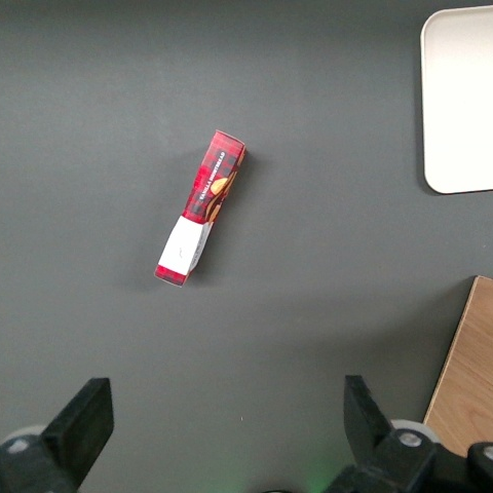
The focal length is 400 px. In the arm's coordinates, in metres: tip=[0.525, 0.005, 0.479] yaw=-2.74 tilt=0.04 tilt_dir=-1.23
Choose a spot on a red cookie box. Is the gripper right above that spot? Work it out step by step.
Red cookie box: pixel (200, 219)
Going straight down, the gripper lands at: (244, 246)
Gap right in the picture ≈ -0.054 m
Gap up in the picture ≈ 0.049 m
Picture right, in the arm's axes = (cos(yaw), sin(yaw)) = (cos(-2.74), sin(-2.74)) = (-0.920, -0.391)
Picture up, in the arm's axes = (-sin(yaw), cos(yaw)) = (0.391, -0.920)
Move = gap right × picture right + gap up × picture up = -0.054 × (-0.920, -0.391) + 0.049 × (0.391, -0.920) = (0.069, -0.024) m
New position = tip + move = (0.525, 0.005) + (0.069, -0.024) = (0.594, -0.019) m
Distance to move = √(0.069² + (-0.024)²) = 0.073 m
Lined up (within 0.02 m)? 0.073 ≥ 0.02, so no
